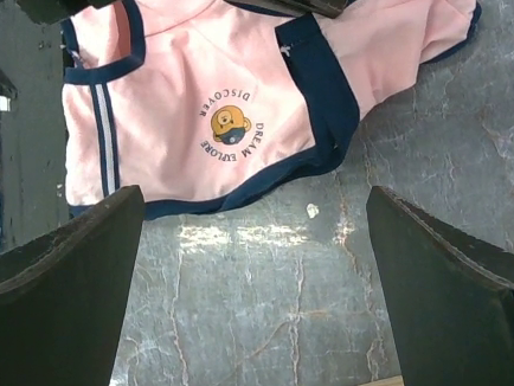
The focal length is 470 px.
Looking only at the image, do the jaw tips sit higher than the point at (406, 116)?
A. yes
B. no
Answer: B
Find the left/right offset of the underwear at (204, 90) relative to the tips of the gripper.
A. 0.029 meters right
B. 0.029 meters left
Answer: B
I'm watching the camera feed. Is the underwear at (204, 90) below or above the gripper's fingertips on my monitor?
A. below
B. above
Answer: B
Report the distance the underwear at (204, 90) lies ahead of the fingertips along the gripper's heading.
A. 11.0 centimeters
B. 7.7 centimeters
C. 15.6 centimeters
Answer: A
